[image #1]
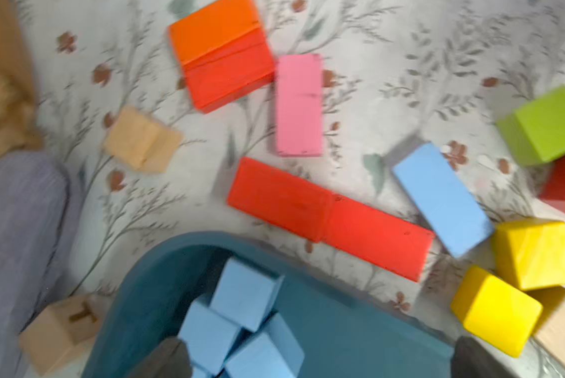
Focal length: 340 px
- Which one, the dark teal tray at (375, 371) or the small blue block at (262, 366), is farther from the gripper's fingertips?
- the dark teal tray
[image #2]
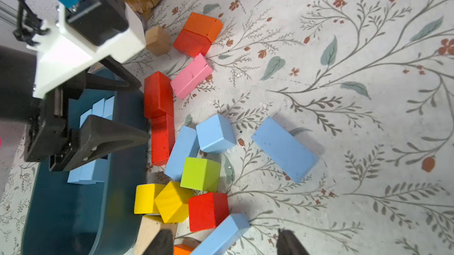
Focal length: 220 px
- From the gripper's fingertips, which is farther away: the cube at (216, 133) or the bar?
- the cube
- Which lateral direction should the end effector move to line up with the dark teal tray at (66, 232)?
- left
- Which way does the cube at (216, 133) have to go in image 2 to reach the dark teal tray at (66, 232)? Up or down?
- down
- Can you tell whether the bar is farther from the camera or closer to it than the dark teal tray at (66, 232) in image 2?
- closer
